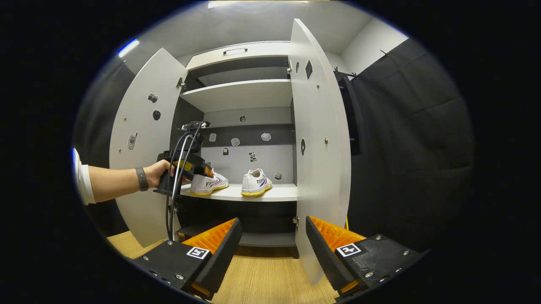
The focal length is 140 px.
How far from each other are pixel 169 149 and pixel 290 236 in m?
0.596

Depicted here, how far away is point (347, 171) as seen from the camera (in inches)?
5.34

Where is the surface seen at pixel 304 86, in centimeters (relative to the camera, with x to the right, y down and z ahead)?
(7.4, -17.1, 25.5)

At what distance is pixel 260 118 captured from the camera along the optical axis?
27.10 inches

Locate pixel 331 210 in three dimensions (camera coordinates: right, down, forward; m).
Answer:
(0.079, 0.082, 0.149)

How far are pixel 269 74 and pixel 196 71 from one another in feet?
1.233

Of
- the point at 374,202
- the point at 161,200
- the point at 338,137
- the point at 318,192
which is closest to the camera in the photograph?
the point at 338,137

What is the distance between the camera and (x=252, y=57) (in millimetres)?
429

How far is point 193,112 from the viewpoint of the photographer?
1.873ft

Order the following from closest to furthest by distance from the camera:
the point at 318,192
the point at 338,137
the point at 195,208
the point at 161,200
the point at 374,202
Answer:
the point at 338,137, the point at 318,192, the point at 161,200, the point at 195,208, the point at 374,202

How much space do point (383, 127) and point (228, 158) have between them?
40.41 inches

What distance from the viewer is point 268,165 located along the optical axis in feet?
2.214

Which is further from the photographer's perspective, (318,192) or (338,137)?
(318,192)

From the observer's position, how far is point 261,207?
63.9cm

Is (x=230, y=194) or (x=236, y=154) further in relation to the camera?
(x=236, y=154)

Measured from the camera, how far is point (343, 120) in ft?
0.459

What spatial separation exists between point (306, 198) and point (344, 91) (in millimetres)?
1056

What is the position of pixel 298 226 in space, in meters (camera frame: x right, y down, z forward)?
(0.080, 0.238, 0.339)

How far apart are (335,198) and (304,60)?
0.319 metres

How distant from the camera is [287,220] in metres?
0.564

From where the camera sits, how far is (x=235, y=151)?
2.237ft

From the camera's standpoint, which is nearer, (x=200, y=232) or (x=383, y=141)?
(x=200, y=232)

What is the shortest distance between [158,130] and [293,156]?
591 mm
